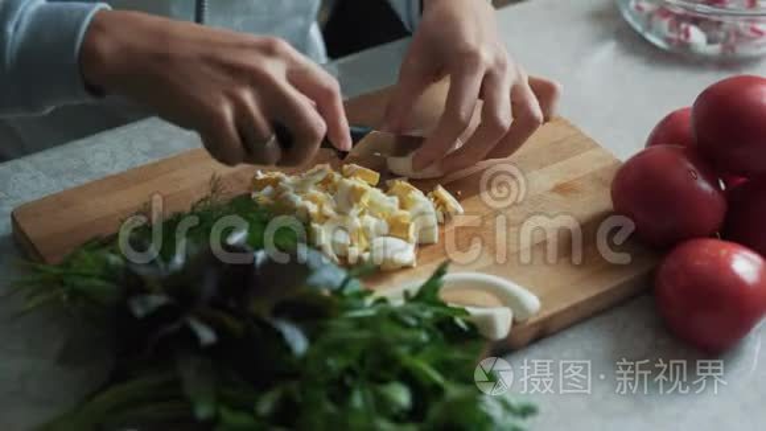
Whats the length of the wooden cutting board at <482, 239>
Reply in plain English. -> At its longest, the wooden cutting board at <482, 239> measures roughly 39.4 centimetres.
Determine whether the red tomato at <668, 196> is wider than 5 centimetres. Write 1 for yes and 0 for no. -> 1
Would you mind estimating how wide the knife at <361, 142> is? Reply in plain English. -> The real width of the knife at <361, 142> is roughly 2.0 centimetres.
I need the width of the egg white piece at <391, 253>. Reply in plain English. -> The physical width of the egg white piece at <391, 253> comes out to 2.7 centimetres.
